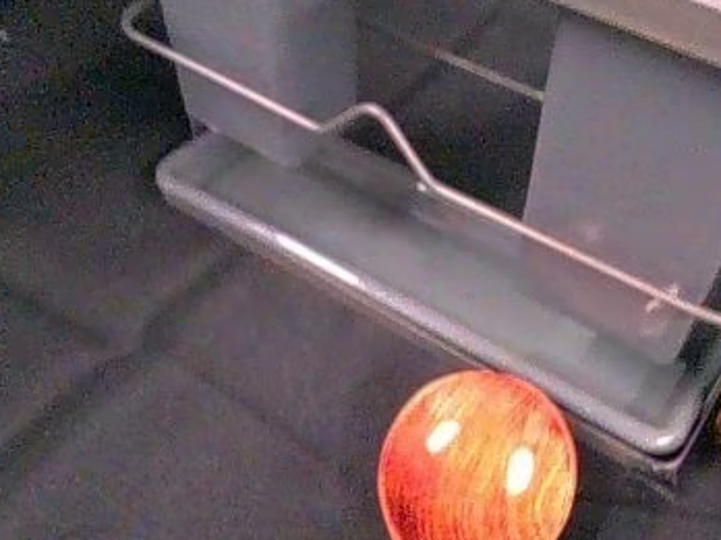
Measured from the camera, pixel column 154, row 276 is 33.1 centimetres away.
Pixel column 601, row 156 appears at a camera distance of 21.3 centimetres.
Seen from the camera, pixel column 376, row 123 lies at a depth of 39.0 centimetres.
The distance between the lens and pixel column 620, row 454 is 26.5 centimetres.
From the viewpoint of this photo, pixel column 415, row 433 is 25.5 centimetres away.
